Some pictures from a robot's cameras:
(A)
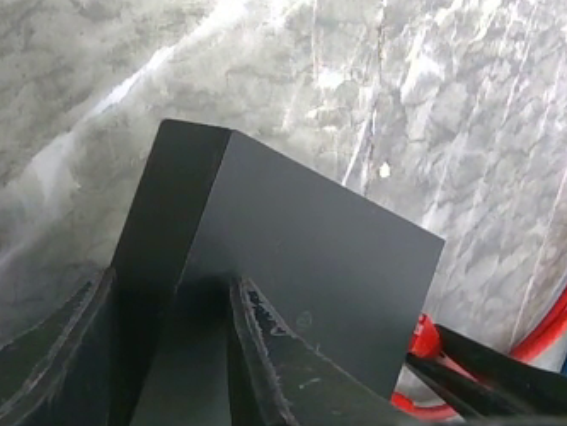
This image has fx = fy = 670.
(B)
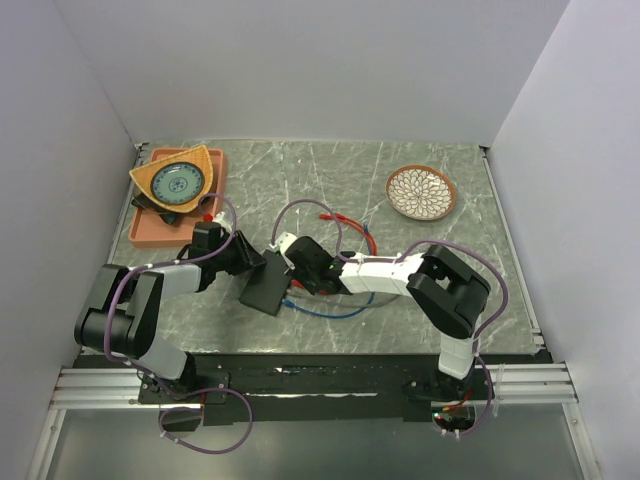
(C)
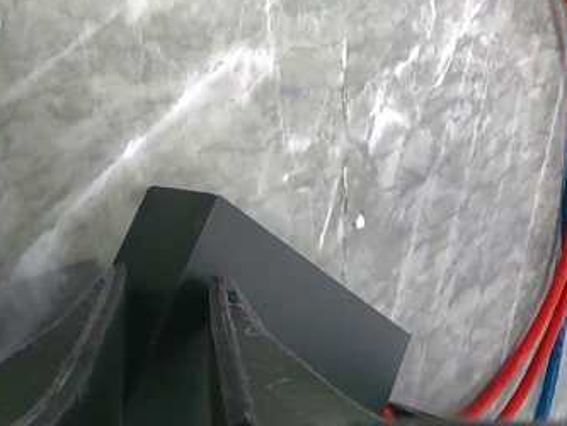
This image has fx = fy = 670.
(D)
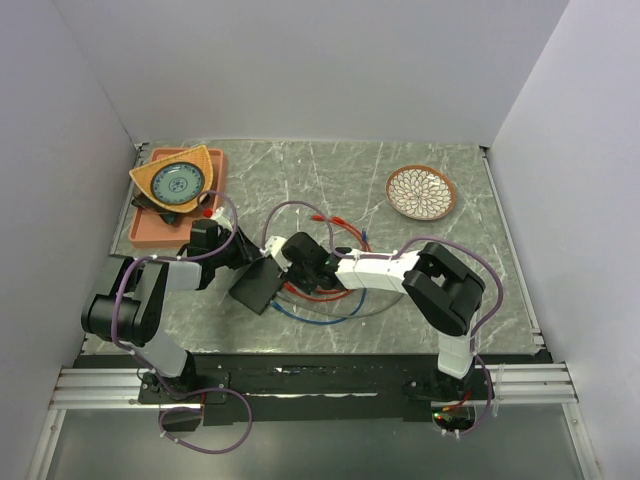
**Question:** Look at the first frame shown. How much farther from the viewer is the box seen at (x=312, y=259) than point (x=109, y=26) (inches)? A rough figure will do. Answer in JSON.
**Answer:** {"result_in": 1}

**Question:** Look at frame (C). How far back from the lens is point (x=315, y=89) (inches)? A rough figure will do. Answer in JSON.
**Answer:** {"result_in": 8}

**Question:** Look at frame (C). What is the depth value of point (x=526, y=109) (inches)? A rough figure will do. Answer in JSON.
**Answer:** {"result_in": 13}

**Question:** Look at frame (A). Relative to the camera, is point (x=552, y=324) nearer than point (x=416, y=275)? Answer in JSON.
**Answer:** {"result": false}

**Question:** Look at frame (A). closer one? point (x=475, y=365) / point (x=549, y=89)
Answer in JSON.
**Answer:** {"result": "point (x=475, y=365)"}

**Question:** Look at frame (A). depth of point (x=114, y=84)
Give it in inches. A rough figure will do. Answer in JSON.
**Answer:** {"result_in": 6}

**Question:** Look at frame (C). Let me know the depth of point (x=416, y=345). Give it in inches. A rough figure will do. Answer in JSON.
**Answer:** {"result_in": 11}

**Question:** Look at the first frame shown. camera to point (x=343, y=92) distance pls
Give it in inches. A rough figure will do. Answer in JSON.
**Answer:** {"result_in": 8}

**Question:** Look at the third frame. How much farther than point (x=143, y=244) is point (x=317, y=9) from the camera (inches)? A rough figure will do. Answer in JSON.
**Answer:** {"result_in": 2}

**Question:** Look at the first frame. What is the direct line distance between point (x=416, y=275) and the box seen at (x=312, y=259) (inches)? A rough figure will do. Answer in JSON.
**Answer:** {"result_in": 2}

